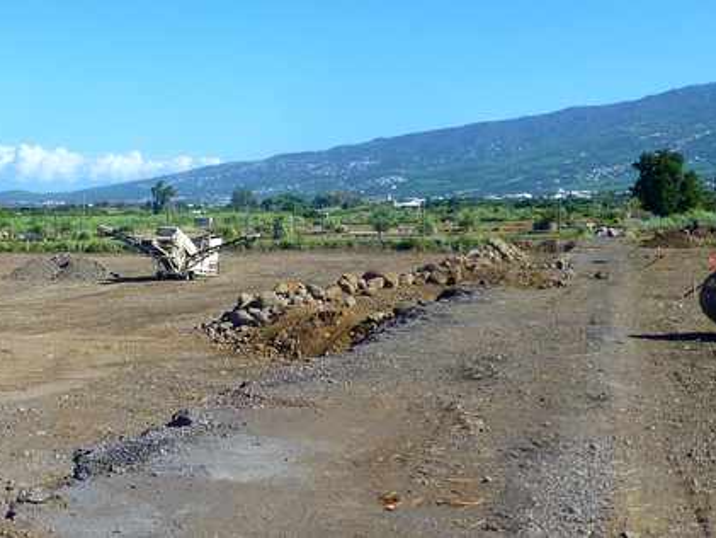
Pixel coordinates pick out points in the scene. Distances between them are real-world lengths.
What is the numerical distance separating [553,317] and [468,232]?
4481 cm

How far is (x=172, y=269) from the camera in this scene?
3358cm

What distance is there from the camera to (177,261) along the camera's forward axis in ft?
110

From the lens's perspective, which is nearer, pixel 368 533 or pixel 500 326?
pixel 368 533

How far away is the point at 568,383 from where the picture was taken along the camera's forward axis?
1290 centimetres

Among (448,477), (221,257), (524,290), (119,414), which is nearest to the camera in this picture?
(448,477)

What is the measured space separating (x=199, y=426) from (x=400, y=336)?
252 inches

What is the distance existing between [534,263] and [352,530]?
28.4 m

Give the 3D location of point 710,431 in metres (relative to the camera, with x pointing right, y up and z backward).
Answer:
(2.52, -1.18, -10.63)

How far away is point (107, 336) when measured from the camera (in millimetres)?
20490

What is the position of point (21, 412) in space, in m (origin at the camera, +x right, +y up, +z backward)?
(-3.09, -1.33, -12.70)

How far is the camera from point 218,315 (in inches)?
912

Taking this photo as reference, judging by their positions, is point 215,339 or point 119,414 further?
point 215,339

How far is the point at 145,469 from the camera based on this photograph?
9015 mm

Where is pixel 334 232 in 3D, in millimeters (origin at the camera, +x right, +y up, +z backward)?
(-1135, 1716, -66510)

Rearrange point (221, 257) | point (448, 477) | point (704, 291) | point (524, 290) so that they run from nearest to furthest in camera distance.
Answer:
point (448, 477) → point (704, 291) → point (524, 290) → point (221, 257)

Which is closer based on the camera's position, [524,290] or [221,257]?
[524,290]

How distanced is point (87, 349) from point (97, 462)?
9132 mm

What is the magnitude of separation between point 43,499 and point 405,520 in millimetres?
2127

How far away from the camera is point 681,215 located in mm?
66611

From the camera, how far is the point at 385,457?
9.63 m

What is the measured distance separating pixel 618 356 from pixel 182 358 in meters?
5.43

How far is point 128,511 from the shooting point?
25.9 ft
